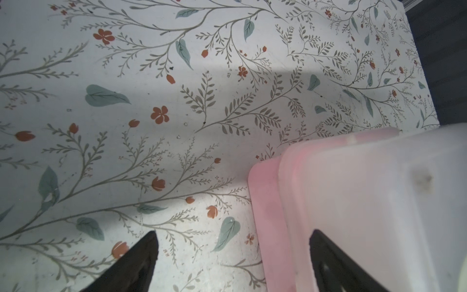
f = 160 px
L/R offset to the table covering at <151, 156> from the tips?
A. right 7.3 cm
B. left 7.3 cm
=> B
As viewed from the wrist camera, by how much is the table covering at <151, 156> above or below the gripper's line?
=> Up 1.3 cm
Is the table covering at <151, 156> still farther away than 3 cm along the line the tool tip is pointing?
A. Yes
B. No
=> A
